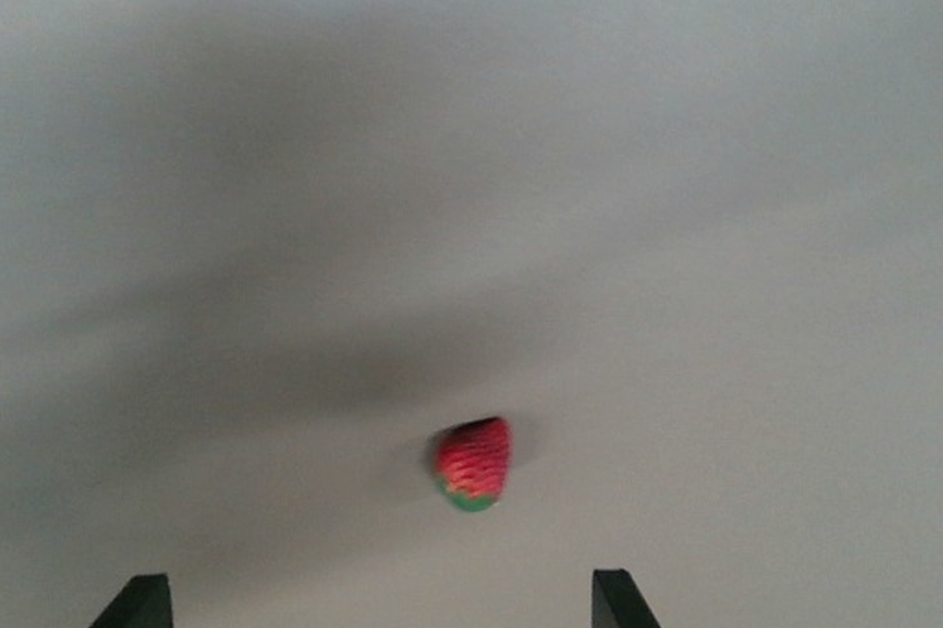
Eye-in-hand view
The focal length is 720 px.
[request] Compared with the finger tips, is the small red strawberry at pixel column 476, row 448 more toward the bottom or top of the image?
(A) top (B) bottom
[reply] A
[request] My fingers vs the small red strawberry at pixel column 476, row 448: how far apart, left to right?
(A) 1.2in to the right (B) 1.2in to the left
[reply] A
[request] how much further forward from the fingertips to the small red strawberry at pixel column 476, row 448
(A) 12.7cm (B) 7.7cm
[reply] A
